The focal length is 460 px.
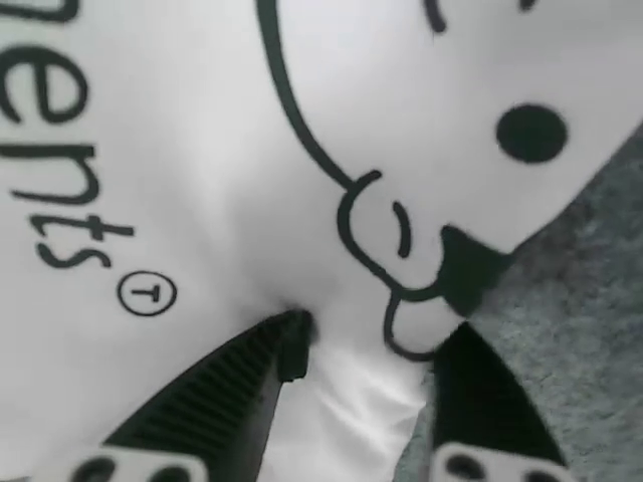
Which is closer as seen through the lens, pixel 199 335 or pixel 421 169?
pixel 421 169

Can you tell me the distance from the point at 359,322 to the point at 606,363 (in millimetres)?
78

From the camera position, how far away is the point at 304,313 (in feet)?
0.412

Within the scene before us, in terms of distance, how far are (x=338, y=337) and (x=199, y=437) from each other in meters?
0.053

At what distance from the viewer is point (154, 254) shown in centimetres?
11.9

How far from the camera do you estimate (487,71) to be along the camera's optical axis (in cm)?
8.5

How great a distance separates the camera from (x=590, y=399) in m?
0.147

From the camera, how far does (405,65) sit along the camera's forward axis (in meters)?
0.086

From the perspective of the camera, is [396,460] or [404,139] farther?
[396,460]

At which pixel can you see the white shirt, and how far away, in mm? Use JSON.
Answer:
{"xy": [201, 151], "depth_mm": 102}

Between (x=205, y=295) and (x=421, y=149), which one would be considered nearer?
(x=421, y=149)

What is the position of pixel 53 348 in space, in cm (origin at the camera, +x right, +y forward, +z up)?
(-7.9, 13.7, -3.4)

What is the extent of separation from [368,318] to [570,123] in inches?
2.59

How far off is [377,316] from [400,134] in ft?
0.167

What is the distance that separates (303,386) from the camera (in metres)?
0.138

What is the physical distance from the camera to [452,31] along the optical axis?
3.21 inches

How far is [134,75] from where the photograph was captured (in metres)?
0.093

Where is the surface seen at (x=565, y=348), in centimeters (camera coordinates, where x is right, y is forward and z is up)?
(7.2, 13.4, -3.3)
